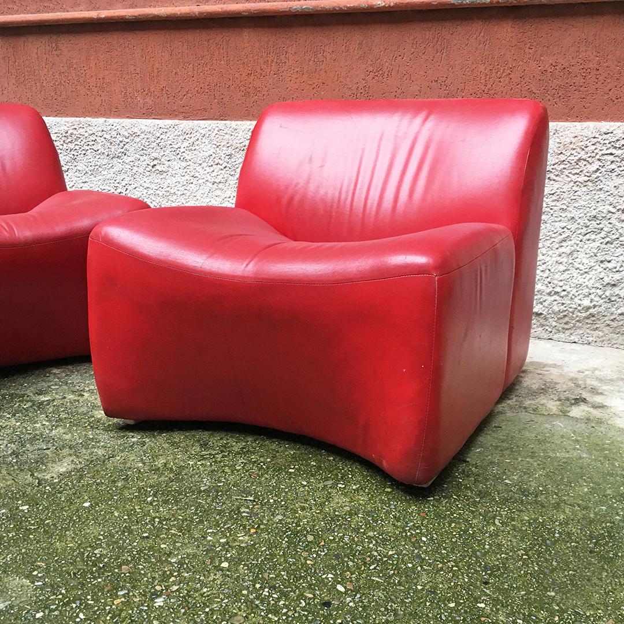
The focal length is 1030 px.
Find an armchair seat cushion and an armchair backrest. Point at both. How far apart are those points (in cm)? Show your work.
Armchair seat cushion: at (304, 331), depth: about 196.7 cm
Armchair backrest: at (403, 177), depth: about 237.1 cm
Gap in the image plane: about 41.3 cm
Depth gap = 237.1 - 196.7 = 40.4 cm
Distance = sqrt(gap in the image plane^2 + depth gap^2) = sqrt(41.3^2 + 40.4^2) = 57.8 cm
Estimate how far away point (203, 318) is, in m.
2.040
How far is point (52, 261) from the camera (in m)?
2.429
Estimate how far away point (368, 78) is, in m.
2.928
